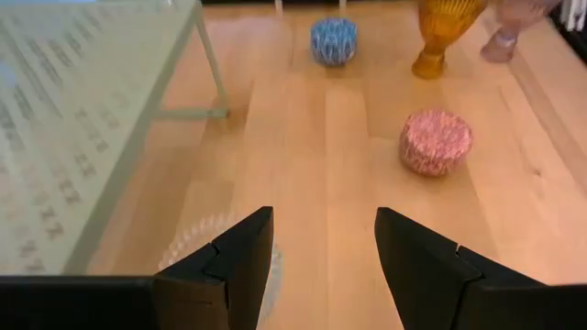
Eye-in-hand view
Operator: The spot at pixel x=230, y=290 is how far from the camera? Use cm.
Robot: Estimated at 6.0cm.
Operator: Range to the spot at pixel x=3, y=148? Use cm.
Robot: Close to 16.3cm.
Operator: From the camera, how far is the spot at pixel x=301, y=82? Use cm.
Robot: The spot at pixel x=301, y=82 sits about 39.0cm away.
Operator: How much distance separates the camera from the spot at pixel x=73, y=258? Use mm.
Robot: About 127mm.
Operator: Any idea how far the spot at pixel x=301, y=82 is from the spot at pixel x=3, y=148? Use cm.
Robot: About 30.0cm, straight-line.
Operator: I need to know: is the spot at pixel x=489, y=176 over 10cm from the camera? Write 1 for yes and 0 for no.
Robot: 1
